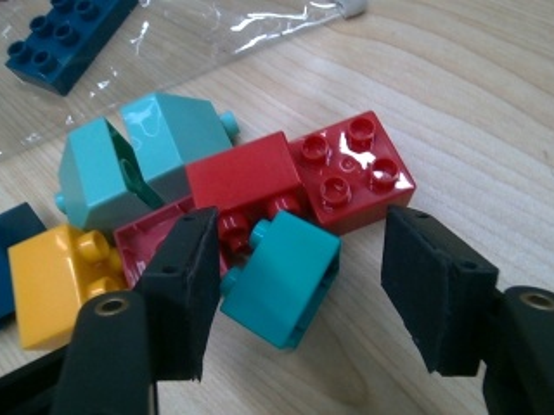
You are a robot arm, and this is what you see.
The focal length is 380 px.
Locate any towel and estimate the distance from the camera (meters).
no towel in this image
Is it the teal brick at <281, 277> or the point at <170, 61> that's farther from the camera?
the point at <170, 61>
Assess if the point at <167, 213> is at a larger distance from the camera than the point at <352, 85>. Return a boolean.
false
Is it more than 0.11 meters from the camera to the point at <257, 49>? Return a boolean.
true
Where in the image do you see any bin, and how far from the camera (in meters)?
bin not visible
